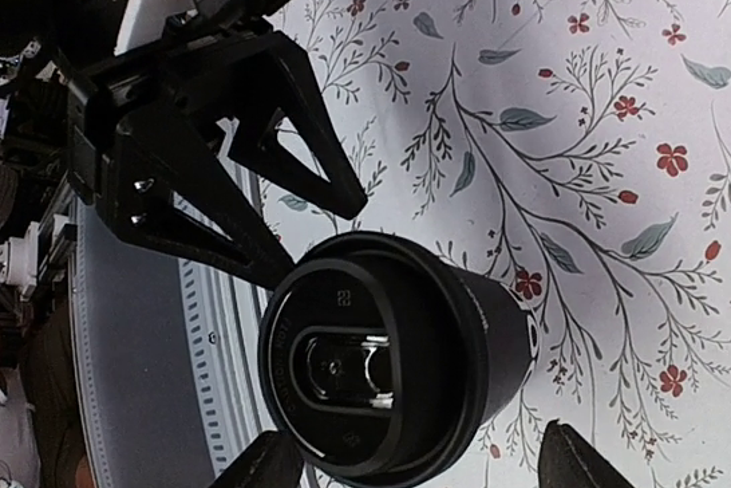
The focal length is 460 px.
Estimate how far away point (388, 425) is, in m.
0.118
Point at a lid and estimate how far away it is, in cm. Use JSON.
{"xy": [395, 362], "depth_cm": 11.6}
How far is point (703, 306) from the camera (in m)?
0.176
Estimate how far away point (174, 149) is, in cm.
13.2
